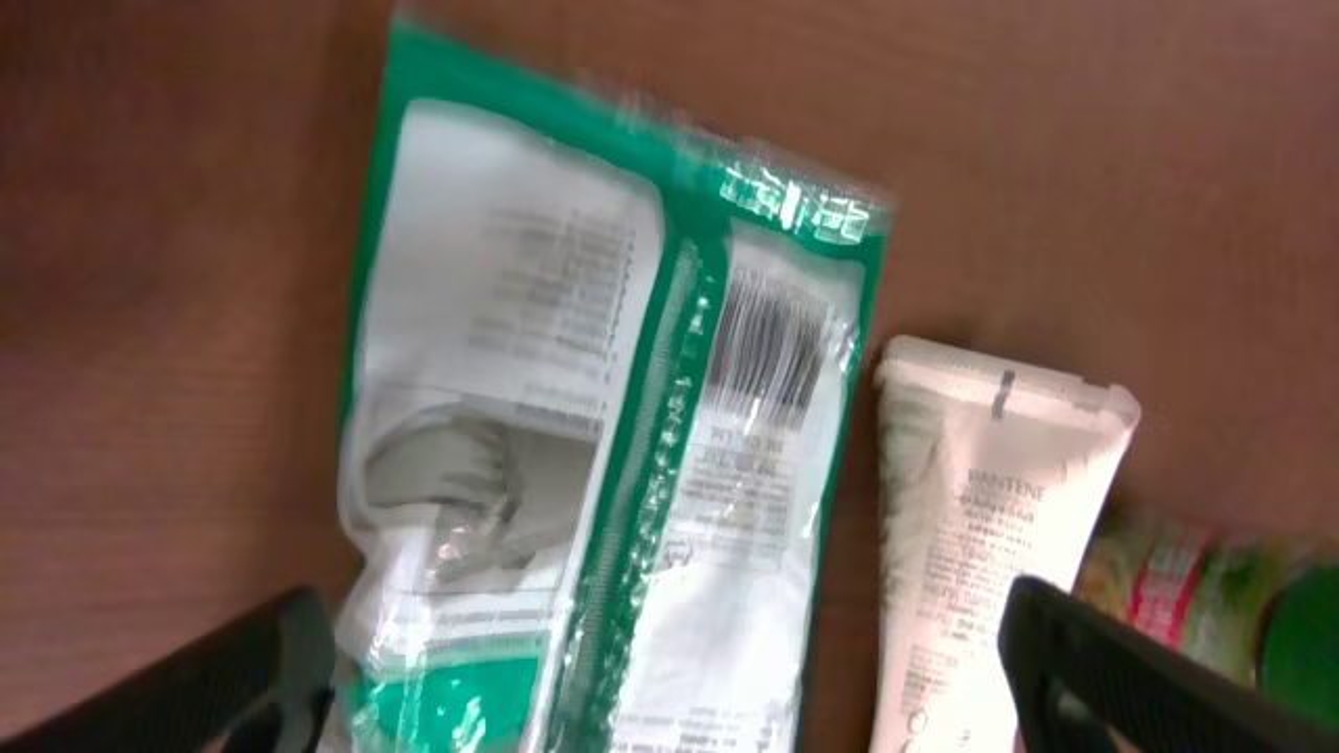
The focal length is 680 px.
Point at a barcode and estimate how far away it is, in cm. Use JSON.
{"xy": [764, 369], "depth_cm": 18.2}
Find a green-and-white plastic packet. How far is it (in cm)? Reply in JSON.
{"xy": [616, 289], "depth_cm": 16.1}
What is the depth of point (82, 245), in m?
0.139
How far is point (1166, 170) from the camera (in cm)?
27.2
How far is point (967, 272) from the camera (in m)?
0.230
